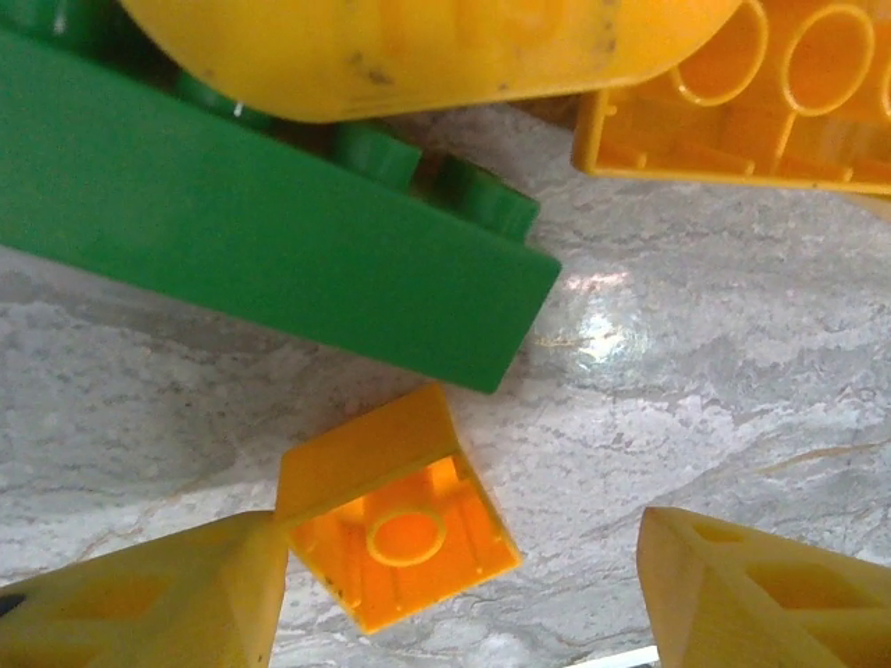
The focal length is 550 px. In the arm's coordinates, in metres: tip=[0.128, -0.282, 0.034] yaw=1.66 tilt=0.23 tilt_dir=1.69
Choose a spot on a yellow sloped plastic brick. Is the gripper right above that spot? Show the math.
Yellow sloped plastic brick: at (316, 61)
Spot straight below the gripper: (453, 520)
Offset right in the picture ≈ -0.017 m
Offset up in the picture ≈ 0.073 m
Picture right, in the arm's axes = (cos(yaw), sin(yaw)) = (cos(1.66), sin(1.66)) = (-0.089, 0.996)
Picture up, in the arm's axes = (-sin(yaw), cos(yaw)) = (-0.996, -0.089)
Move = offset right · picture right + offset up · picture up = -0.017 · (-0.089, 0.996) + 0.073 · (-0.996, -0.089) = (-0.071, -0.023) m
Goal = tip + move = (0.128, -0.282) + (-0.071, -0.023) = (0.057, -0.305) m
Length of the move = √((-0.071)² + (-0.023)²) = 0.075 m
Lined up (within 0.02 m)? 0.075 ≥ 0.02, so no
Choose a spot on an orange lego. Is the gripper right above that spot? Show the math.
Orange lego: at (384, 508)
Spot straight below the gripper: (453, 520)
Offset right in the picture ≈ -0.012 m
Offset up in the picture ≈ 0.007 m
Picture right, in the arm's axes = (cos(yaw), sin(yaw)) = (cos(1.66), sin(1.66)) = (-0.089, 0.996)
Picture up, in the arm's axes = (-sin(yaw), cos(yaw)) = (-0.996, -0.089)
Move = offset right · picture right + offset up · picture up = -0.012 · (-0.089, 0.996) + 0.007 · (-0.996, -0.089) = (-0.006, -0.013) m
Goal = tip + move = (0.128, -0.282) + (-0.006, -0.013) = (0.122, -0.295) m
Length of the move = √((-0.006)² + (-0.013)²) = 0.014 m
Lined up (within 0.02 m)? 0.014 < 0.02, so yes
